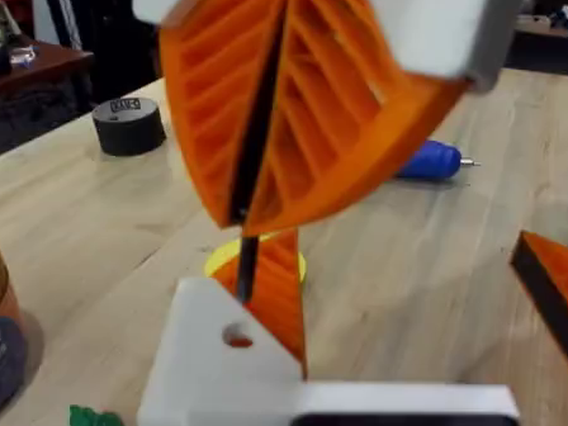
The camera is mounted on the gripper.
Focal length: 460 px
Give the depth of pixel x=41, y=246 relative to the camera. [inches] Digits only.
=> 18.4
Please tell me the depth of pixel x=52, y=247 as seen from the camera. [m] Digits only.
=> 0.465
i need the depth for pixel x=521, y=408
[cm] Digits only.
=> 30.5
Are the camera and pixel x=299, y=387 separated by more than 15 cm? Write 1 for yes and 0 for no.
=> 0
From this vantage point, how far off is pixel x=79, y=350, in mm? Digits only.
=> 360
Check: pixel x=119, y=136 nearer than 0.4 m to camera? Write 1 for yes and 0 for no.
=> 0
